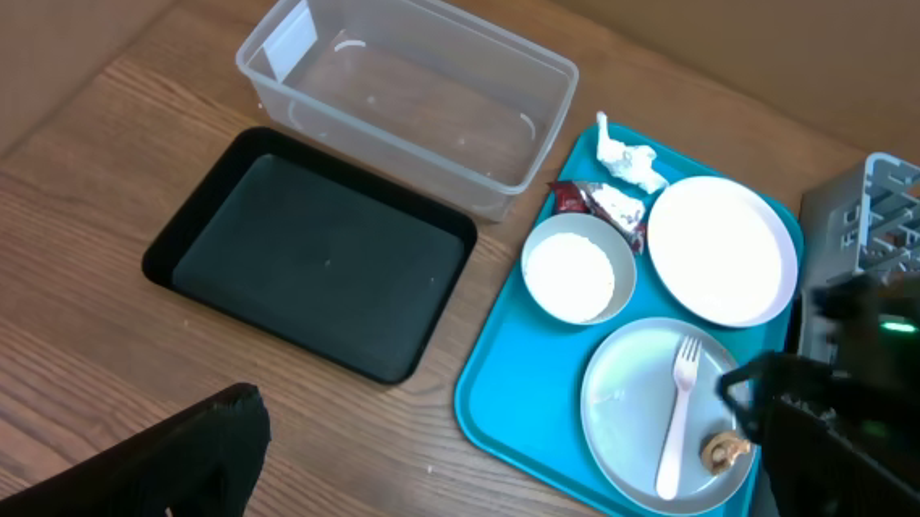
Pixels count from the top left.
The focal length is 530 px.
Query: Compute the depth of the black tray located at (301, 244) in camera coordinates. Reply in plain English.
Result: The distance between the lens and the black tray located at (301, 244) is 0.539 meters.
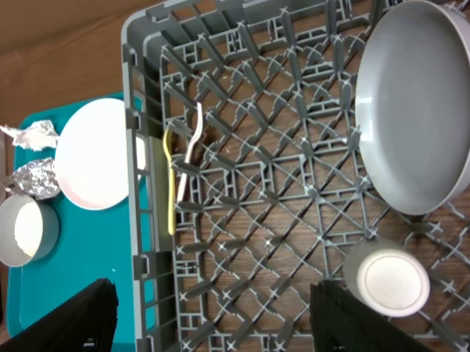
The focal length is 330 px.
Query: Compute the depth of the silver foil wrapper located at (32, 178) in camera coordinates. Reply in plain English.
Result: The distance between the lens and the silver foil wrapper located at (32, 178) is 0.561 meters.
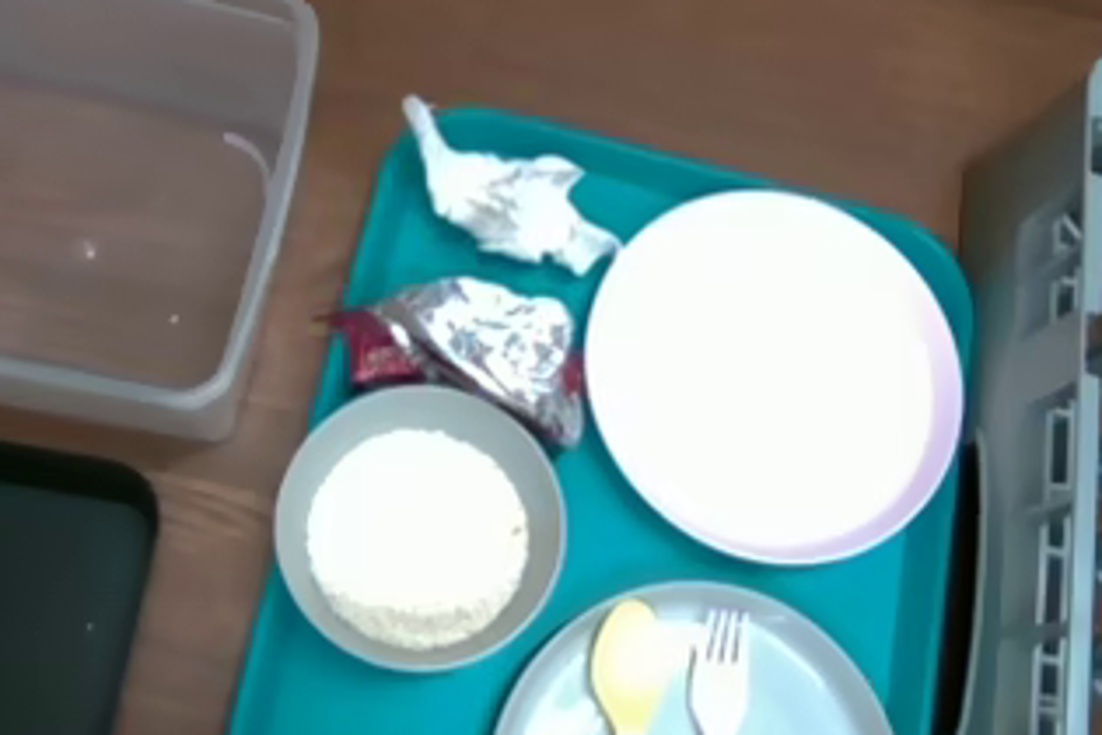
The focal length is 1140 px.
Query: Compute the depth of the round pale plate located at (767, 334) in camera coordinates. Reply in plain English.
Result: The distance between the lens and the round pale plate located at (767, 334) is 0.560 meters.
